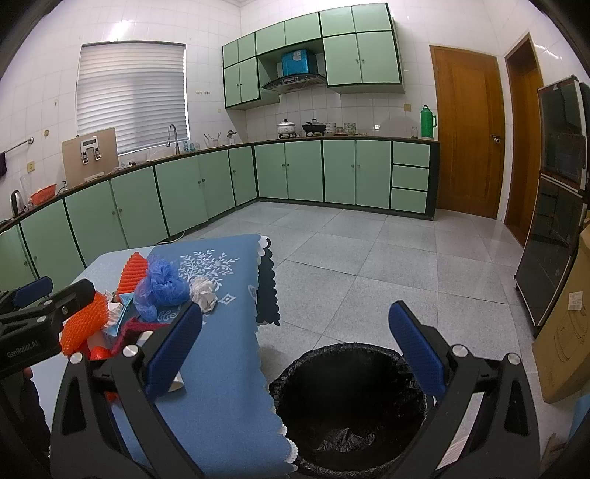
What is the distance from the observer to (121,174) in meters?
1.331

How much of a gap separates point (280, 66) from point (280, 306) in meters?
3.011

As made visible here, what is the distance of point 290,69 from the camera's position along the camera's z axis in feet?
7.018

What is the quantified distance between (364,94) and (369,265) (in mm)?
2057

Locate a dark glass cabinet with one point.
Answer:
(553,206)

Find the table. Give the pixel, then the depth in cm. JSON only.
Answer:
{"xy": [221, 387], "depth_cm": 21.6}

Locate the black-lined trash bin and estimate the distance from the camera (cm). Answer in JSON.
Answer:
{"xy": [350, 405], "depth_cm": 49.1}

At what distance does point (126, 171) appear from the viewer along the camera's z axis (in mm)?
1361

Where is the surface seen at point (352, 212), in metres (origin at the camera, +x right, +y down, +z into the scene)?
(0.575, -0.299, 2.253)

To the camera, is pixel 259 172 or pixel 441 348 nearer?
pixel 441 348

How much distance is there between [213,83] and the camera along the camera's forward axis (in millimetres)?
2354

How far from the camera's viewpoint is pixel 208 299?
1.110 ft

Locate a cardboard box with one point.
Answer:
(568, 332)

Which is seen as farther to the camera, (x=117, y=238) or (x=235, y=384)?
(x=117, y=238)

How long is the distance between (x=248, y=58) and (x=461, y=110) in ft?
8.666

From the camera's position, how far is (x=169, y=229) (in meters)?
1.844

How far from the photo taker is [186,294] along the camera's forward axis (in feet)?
1.189

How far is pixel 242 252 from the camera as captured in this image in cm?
52.2

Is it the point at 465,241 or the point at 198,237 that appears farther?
the point at 198,237

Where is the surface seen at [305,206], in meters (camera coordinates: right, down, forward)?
(0.101, -0.385, 2.514)

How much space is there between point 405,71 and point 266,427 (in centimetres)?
291.9
